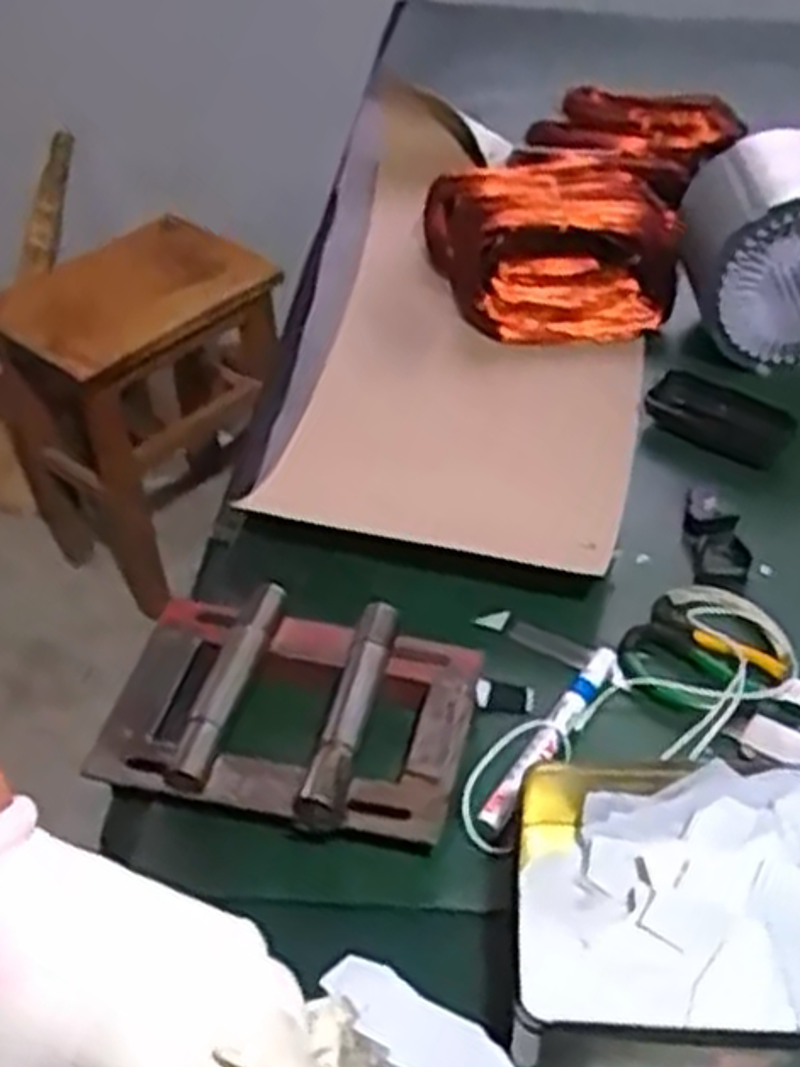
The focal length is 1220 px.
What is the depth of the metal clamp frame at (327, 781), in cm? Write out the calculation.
Opposite edges: (133, 669), (464, 744)
Real span ≈ 19.0 cm
Span in pixels = √((464 − 133)² + (744 − 669)²) = 339 px
Distance from the camera = focal length × real span / span in pixels = 1220 × 19.0 / 339 = 68.4 cm
